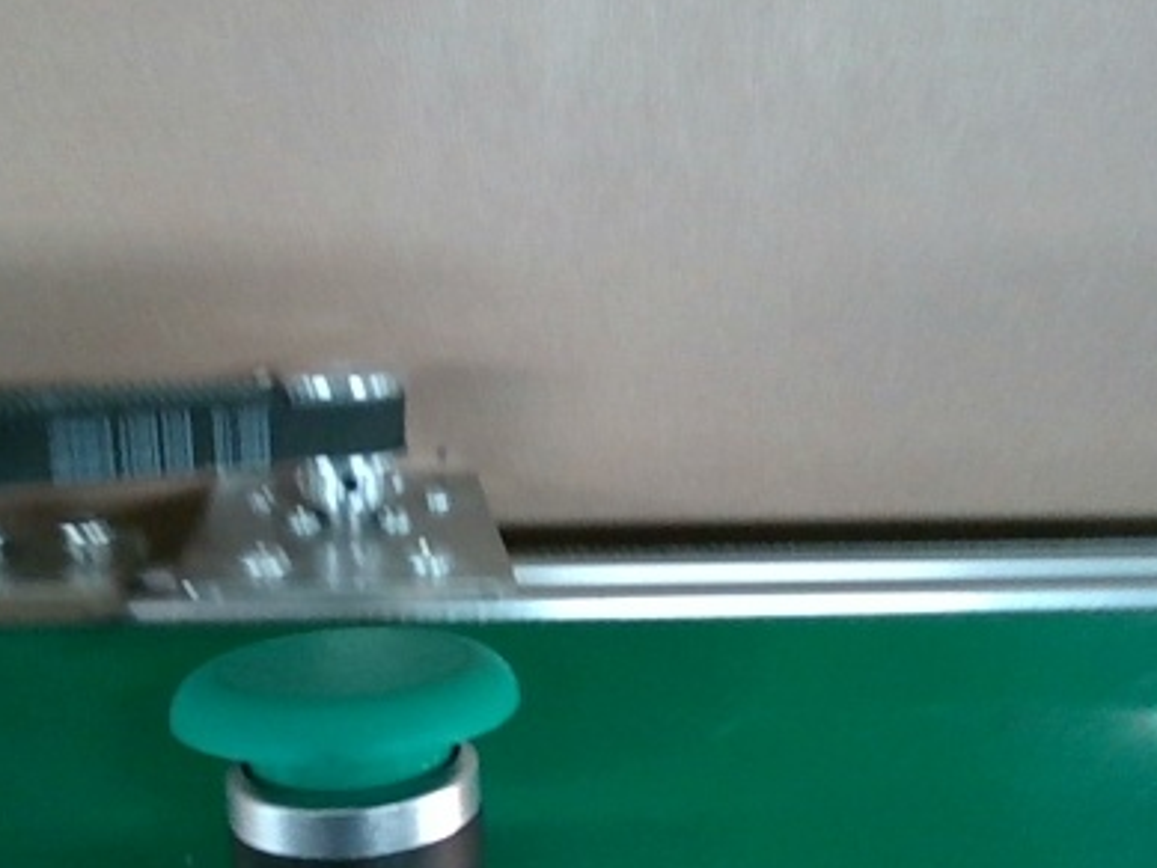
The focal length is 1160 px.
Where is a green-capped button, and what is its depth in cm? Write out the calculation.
Position in the image: (334, 708)
Edge pixels: (171, 710), (513, 710)
Size in pixels = 513 − 171 = 342 px
True size ≈ 3.8 cm
Distance = focal length × true size ÷ size in pixels = 1160 × 3.8 ÷ 342 = 12.9 cm
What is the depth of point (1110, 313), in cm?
23.0
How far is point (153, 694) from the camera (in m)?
0.17
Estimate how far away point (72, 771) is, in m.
0.17
